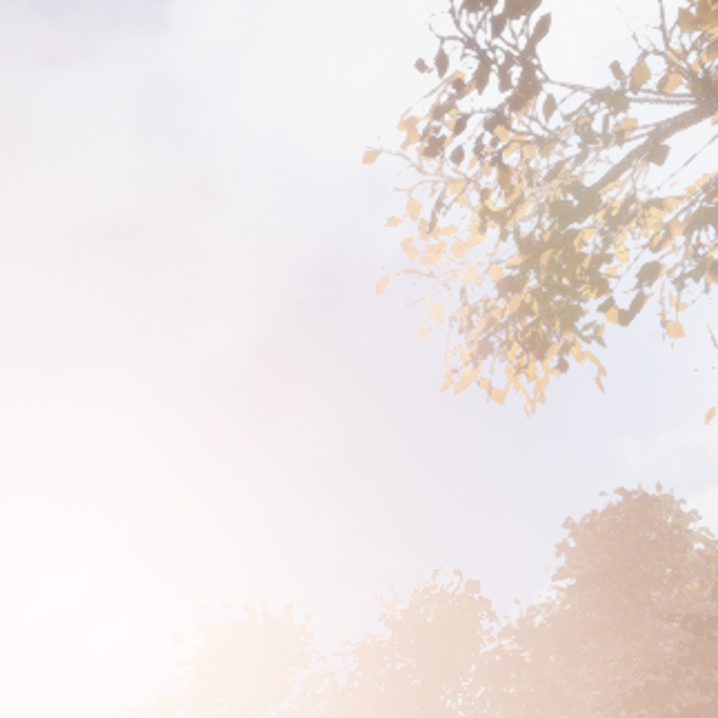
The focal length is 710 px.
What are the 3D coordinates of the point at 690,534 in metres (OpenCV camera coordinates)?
(26.95, 14.29, 56.37)

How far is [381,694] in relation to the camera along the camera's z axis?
63330 millimetres

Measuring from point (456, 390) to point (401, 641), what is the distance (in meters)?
46.3

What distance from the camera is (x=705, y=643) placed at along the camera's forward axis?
46365mm

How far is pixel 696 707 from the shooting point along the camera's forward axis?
152 feet

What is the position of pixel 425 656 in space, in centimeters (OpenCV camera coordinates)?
(663, 2896, 6782)

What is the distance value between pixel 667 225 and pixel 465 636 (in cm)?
5790

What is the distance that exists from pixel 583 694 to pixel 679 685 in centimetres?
2568

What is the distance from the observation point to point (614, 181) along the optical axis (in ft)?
73.0

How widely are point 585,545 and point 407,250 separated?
41.7 m

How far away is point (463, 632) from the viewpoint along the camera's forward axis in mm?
70497

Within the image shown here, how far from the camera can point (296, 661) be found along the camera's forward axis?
69.7m

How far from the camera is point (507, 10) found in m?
18.6

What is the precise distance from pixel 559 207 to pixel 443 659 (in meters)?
56.5

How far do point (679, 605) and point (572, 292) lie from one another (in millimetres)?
42684

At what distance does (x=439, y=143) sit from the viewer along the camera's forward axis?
77.6ft

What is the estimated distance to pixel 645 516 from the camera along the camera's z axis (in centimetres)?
5484

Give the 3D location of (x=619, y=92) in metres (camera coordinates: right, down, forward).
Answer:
(7.59, -7.69, 20.66)
